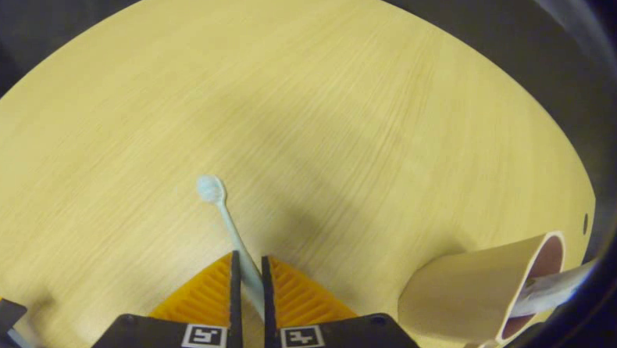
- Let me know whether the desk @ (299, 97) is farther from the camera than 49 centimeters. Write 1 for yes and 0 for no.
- 0
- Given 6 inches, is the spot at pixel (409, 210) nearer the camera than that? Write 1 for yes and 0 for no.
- 0
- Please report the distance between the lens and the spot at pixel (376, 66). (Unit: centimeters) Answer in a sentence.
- From where the picture was taken, the spot at pixel (376, 66) is about 27.5 centimeters away.
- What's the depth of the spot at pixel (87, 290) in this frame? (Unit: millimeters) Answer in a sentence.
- The range from the camera to the spot at pixel (87, 290) is 146 millimeters.
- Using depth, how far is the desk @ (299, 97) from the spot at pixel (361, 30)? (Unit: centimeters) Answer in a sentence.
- Measured point to point, the desk @ (299, 97) and the spot at pixel (361, 30) are 17.7 centimeters apart.
